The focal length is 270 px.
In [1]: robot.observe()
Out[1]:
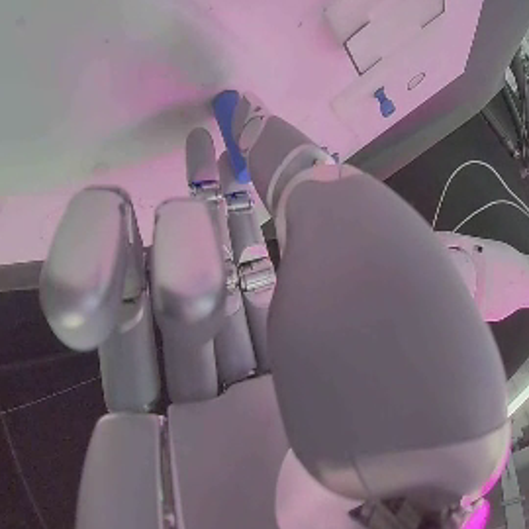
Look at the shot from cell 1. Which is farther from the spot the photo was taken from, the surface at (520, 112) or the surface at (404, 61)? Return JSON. {"value": "surface at (520, 112)"}
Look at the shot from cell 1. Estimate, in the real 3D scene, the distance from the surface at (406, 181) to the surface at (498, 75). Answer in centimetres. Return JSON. {"value_cm": 34.2}
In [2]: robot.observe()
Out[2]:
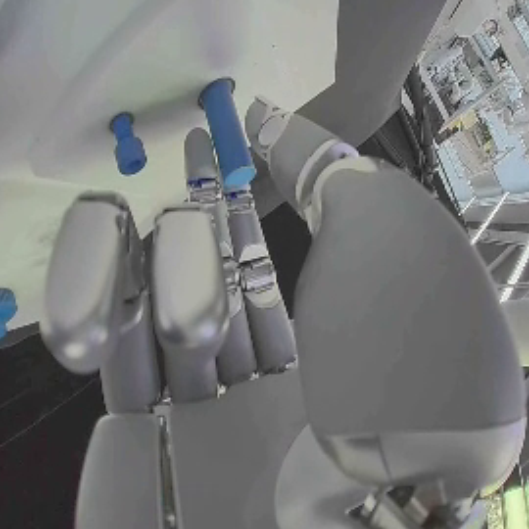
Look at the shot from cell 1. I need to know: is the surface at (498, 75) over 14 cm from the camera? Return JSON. {"value": true}
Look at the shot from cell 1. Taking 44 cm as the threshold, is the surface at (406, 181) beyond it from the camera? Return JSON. {"value": true}
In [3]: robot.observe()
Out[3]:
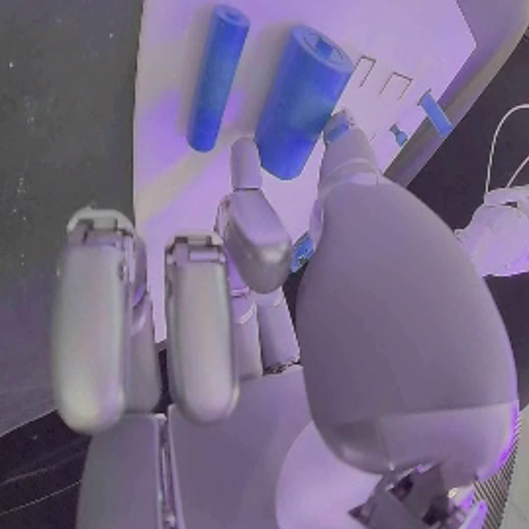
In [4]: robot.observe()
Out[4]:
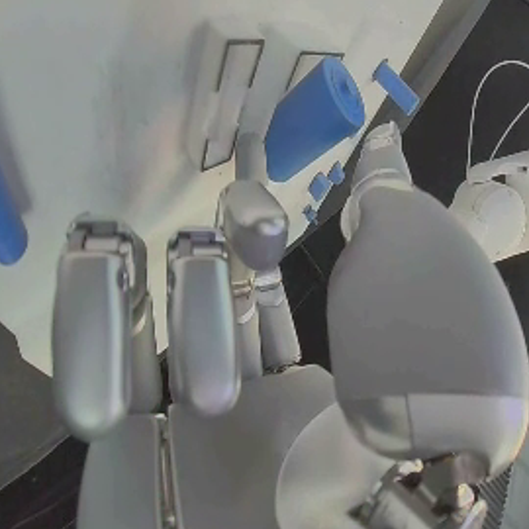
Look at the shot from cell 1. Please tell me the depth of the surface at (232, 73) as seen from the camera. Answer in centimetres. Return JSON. {"value_cm": 12.7}
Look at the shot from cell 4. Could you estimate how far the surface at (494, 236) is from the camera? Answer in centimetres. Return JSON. {"value_cm": 25.4}
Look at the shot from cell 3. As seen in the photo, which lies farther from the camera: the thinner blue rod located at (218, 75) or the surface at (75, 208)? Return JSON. {"value": "surface at (75, 208)"}
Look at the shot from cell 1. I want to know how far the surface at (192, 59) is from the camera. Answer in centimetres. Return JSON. {"value_cm": 10.9}
